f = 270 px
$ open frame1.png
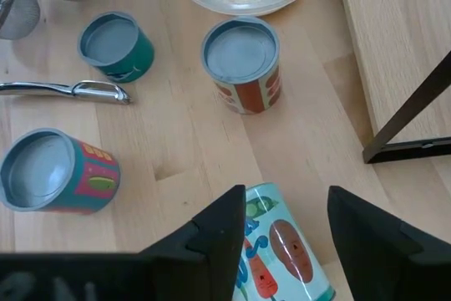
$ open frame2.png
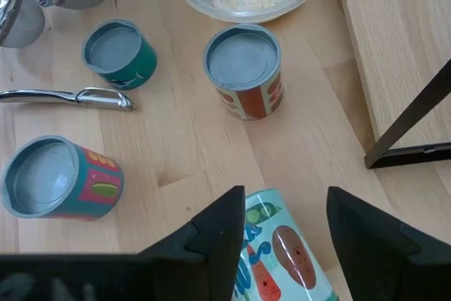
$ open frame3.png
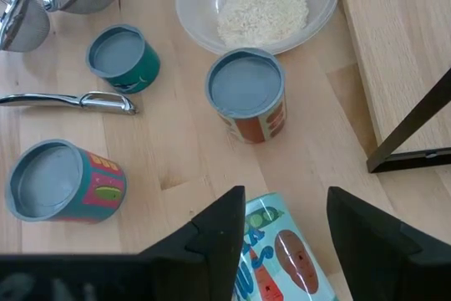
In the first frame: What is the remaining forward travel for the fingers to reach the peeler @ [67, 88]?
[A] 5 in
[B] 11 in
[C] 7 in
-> [C] 7 in
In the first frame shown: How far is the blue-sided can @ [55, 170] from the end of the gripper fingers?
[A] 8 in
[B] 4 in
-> [A] 8 in
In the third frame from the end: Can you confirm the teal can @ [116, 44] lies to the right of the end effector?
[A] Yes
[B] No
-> [B] No
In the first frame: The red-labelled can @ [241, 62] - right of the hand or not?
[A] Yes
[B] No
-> [B] No
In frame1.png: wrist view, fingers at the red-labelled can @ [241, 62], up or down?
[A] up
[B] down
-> [A] up
